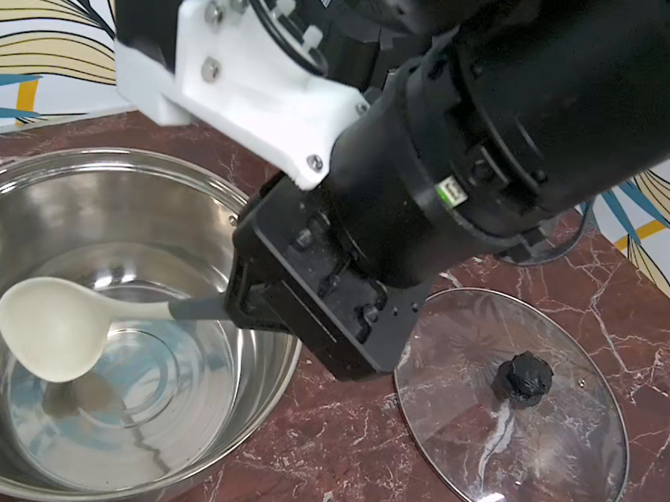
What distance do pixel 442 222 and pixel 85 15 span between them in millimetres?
552

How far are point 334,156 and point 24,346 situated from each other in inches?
11.63

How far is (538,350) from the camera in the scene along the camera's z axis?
544mm

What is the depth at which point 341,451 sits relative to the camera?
404 millimetres

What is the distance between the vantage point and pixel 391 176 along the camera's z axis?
0.143 m

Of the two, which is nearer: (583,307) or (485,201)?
(485,201)

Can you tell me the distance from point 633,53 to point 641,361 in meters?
0.582

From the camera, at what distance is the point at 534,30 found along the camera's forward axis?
0.379ft

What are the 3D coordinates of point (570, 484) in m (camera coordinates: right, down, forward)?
(0.217, 0.205, 0.451)

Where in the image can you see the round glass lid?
(556,452)

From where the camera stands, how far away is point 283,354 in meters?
0.326

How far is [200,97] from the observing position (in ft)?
0.545

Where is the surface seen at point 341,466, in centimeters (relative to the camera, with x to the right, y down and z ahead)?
(0.4, 17.2, 39.6)

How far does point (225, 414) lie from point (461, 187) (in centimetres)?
32.0

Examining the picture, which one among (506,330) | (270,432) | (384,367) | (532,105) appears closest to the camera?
(532,105)

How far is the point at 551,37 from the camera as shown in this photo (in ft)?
0.370

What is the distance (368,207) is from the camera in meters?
0.151
